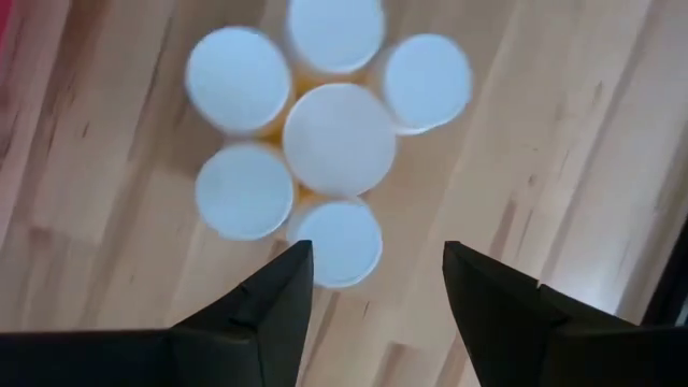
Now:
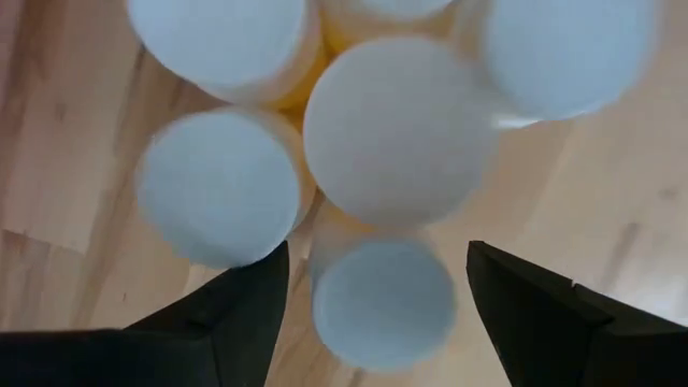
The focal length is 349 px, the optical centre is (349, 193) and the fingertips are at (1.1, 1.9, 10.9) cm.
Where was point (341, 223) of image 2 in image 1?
[307, 198]
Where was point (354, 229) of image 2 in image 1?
[316, 198]
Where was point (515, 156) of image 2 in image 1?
[427, 159]
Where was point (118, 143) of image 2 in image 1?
[133, 152]
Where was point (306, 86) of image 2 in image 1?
[283, 114]
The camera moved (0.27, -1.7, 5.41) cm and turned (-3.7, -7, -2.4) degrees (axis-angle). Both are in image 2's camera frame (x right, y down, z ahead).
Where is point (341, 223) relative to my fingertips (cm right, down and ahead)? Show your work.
In image 1: (307, 198)
Lens distortion: small
Corrected for the turn = (307, 198) rotated by (3.7, 7, 2.4) degrees = (350, 175)
Shift in y = 175 − 223 = -48 px
Pixels from centre = 175 − 193 = -18 px
Depth = (focal length × move down − pixels from centre × move ahead) / shift = (349 × (-1.7) − (-18) × 5.41) / (-48) = (-593.3 − (-97.38)) / (-48) = -495.92 / (-48) = 10.3 cm
Right of the camera = (x − centre x) × depth / focal length = (341 − 349) × 10.3 / 349 = -0.2 cm
Down from the camera = (y − centre y) × depth / focal length = (223 − 193) × 10.3 / 349 = 0.9 cm
Offset = (right, down, depth) − fingertips = (-0.2, 0.9, 10.3) − (1.1, 1.9, 10.9) = (-1.3, -1.0, -0.6) cm
Would the fingertips close on that exact spot? maybe
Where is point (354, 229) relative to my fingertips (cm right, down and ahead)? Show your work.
In image 1: (316, 198)
Lens distortion: small
Corrected for the turn = (316, 198) rotated by (3.7, 7, 2.4) degrees = (359, 175)
Shift in y = 175 − 229 = -54 px
Pixels from centre = 175 − 193 = -18 px
Depth = (focal length × move down − pixels from centre × move ahead) / shift = (349 × (-1.7) − (-18) × 5.41) / (-54) = (-593.3 − (-97.38)) / (-54) = -495.92 / (-54) = 9.2 cm
Right of the camera = (x − centre x) × depth / focal length = (354 − 349) × 9.2 / 349 = 0.1 cm
Down from the camera = (y − centre y) × depth / focal length = (229 − 193) × 9.2 / 349 = 0.9 cm
Offset = (right, down, depth) − fingertips = (0.1, 0.9, 9.2) − (1.1, 1.9, 10.9) = (-1.0, -1.0, -1.7) cm
Would the fingertips close on that exact spot? maybe
